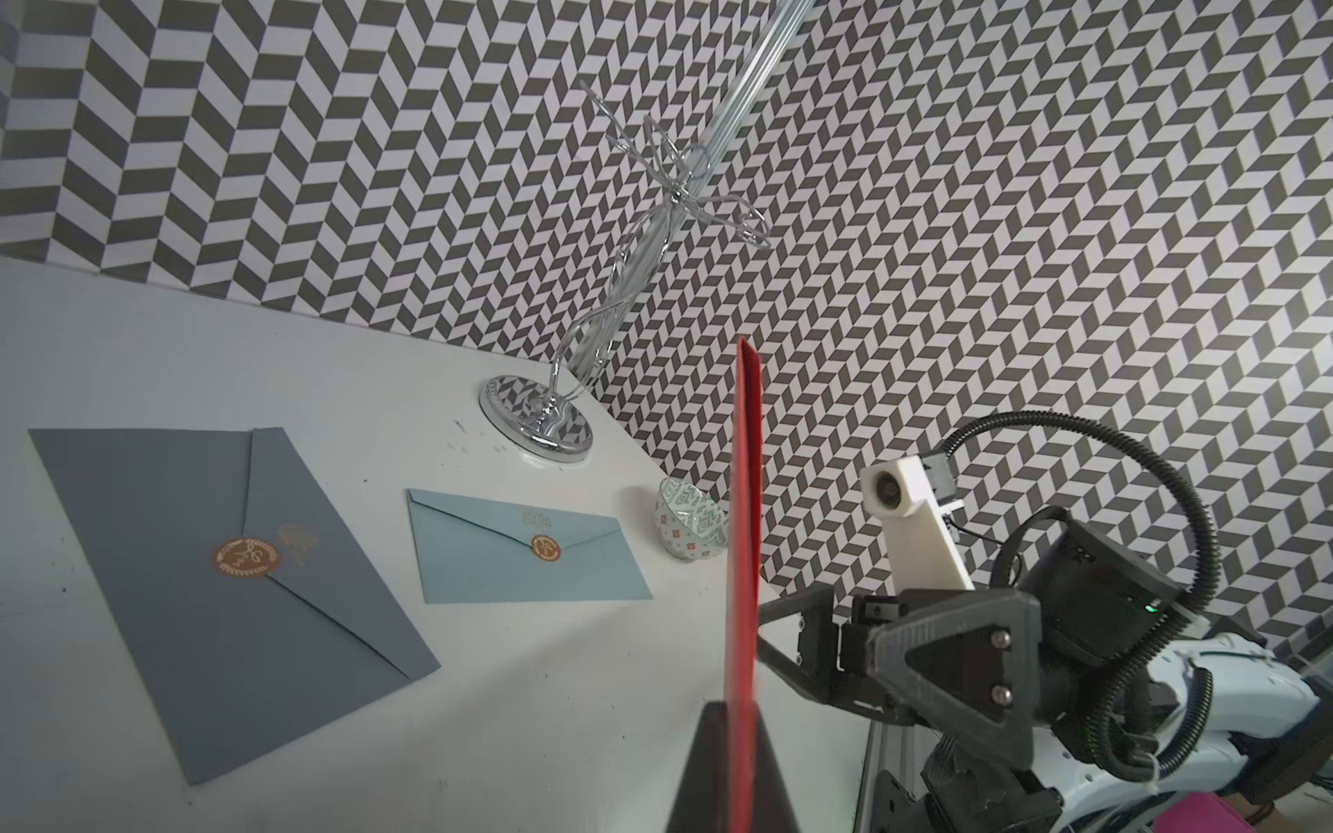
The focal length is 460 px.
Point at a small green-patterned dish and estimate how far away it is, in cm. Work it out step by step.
Location: (677, 510)
Edge pixels: (691, 484), (691, 560)
Span in pixels = 560 - 484 = 76 px
Real span ≈ 9.9 cm
Depth = focal length × real span / span in pixels = 460 × 9.9 / 76 = 59.9 cm
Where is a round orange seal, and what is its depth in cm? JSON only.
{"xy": [247, 557], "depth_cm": 28.1}
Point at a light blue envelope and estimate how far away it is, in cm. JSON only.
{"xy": [479, 562], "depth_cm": 38.5}
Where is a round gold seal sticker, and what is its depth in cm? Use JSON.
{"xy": [543, 545], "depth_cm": 44.7}
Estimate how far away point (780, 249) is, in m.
0.74
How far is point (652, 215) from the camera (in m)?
0.79
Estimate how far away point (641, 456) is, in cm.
75.2
